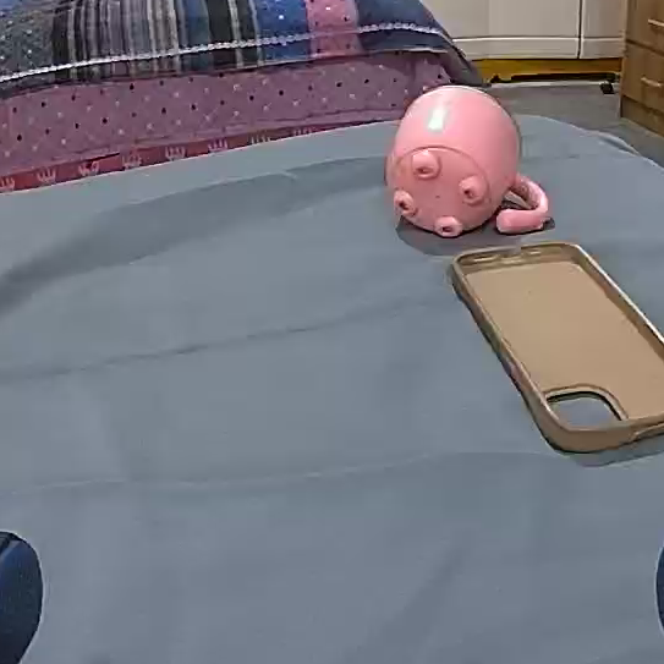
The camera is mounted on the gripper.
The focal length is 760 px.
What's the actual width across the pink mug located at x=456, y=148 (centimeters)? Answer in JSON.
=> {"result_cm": 8.0}
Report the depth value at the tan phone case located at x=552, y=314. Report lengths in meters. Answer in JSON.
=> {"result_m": 0.351}
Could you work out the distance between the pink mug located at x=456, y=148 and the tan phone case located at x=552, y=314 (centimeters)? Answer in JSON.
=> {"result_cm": 11.6}
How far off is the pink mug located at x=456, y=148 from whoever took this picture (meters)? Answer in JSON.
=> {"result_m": 0.410}
